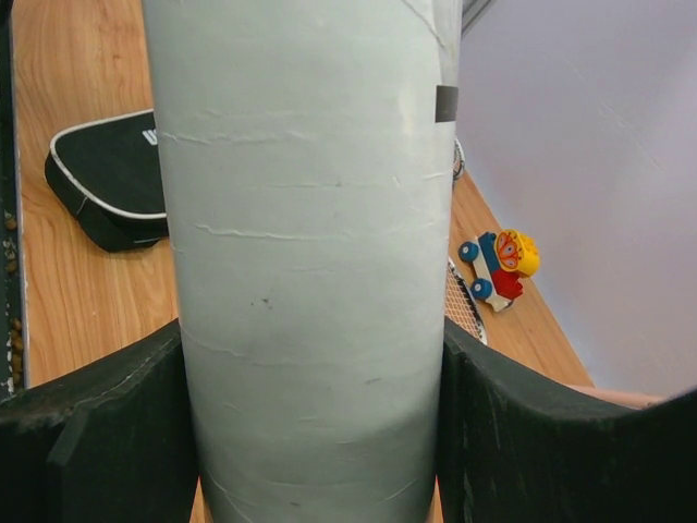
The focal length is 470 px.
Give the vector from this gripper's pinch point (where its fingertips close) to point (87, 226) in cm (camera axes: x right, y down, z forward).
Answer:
(-17.4, -4.2, 17.2)

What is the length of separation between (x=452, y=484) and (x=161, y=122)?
95mm

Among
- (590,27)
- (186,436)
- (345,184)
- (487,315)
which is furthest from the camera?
(590,27)

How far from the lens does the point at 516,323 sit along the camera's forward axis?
658 millimetres

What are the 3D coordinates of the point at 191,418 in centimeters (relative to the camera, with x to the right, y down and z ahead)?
(-3.9, 3.9, 11.4)

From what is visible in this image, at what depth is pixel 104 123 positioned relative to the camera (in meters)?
0.372

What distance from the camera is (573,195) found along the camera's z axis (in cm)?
75.5

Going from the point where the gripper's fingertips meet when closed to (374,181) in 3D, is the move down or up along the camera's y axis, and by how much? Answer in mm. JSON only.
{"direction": "up", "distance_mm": 30}

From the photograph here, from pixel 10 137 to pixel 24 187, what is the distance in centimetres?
4.9

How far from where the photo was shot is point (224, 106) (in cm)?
7.1

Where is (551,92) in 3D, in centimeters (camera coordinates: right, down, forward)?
(34.0, -28.4, 78.4)

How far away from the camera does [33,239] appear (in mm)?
307

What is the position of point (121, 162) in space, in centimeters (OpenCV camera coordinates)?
(-17.6, -7.6, 35.7)

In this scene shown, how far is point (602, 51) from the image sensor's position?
0.729m

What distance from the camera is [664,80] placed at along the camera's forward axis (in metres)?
0.670

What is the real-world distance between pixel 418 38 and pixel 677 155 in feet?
2.443

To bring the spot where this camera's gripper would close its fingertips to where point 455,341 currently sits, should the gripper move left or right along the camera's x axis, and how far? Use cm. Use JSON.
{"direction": "right", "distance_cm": 3.3}

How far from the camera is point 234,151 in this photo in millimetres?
73

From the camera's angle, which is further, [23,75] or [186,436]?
[23,75]

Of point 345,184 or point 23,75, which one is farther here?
point 23,75

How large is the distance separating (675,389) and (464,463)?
713 mm

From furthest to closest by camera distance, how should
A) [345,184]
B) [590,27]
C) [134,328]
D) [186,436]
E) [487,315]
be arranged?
[590,27], [487,315], [134,328], [186,436], [345,184]

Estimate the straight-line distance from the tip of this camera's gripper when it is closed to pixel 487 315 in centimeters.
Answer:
51.3

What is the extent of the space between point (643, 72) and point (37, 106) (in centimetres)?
77.2

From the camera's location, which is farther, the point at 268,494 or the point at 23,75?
the point at 23,75

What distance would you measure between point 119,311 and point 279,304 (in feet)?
0.918

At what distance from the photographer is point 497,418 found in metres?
0.074
